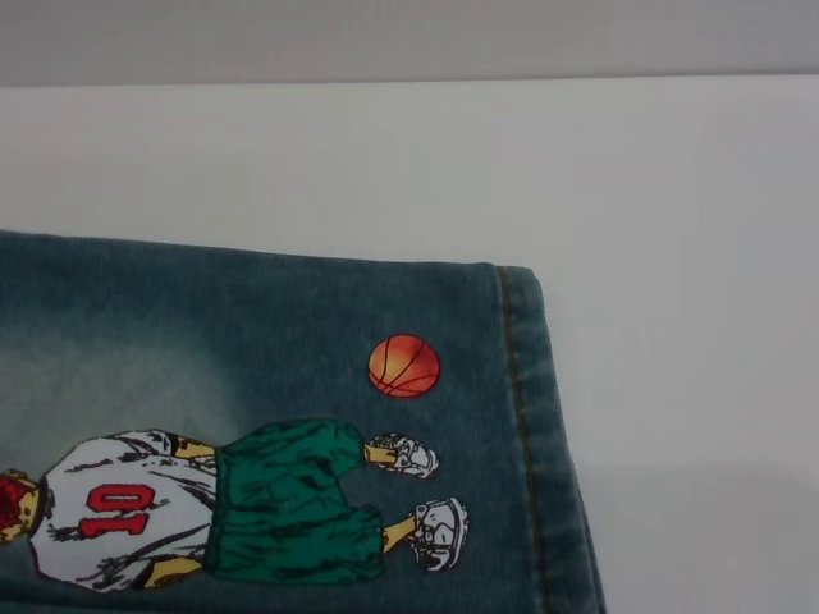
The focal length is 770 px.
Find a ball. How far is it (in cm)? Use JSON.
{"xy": [405, 370], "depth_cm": 29.1}
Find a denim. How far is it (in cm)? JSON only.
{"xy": [202, 344], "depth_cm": 29.4}
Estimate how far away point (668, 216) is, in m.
0.348
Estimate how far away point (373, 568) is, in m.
0.245
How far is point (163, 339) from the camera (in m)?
0.294
